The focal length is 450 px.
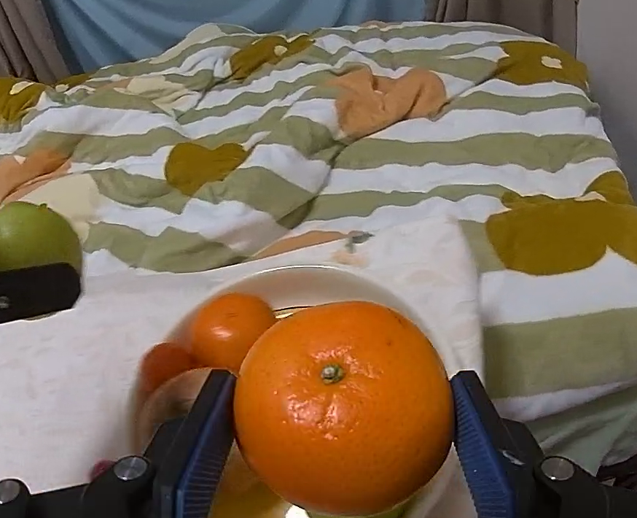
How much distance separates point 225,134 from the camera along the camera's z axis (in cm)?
85.9

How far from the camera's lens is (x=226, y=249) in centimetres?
59.7

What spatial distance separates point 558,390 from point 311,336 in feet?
1.253

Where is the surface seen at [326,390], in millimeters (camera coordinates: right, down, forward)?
(2, 29, 96)

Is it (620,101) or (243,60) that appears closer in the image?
(620,101)

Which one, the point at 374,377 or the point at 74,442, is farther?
the point at 74,442

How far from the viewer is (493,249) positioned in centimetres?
46.3

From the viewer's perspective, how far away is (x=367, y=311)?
11.1 centimetres

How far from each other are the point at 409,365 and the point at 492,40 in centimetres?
104.6

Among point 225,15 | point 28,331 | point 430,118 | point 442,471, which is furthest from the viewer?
point 225,15

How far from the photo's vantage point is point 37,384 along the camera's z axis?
322 millimetres

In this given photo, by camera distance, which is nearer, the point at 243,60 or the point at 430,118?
the point at 430,118

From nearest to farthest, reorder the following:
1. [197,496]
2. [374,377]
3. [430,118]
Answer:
1. [197,496]
2. [374,377]
3. [430,118]

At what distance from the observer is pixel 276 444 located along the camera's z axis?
9.6cm

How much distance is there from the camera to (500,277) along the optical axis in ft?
1.440

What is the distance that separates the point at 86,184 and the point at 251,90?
0.430 m

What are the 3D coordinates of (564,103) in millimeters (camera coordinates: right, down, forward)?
(440, -285, 686)

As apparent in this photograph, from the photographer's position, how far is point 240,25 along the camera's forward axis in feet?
4.125

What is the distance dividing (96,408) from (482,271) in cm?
38.9

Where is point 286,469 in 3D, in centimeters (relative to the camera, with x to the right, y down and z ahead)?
(-0.8, 4.8, 9.4)

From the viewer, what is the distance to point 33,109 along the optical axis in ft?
3.049

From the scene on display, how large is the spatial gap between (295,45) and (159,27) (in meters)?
0.648

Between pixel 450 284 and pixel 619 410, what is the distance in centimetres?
33.1
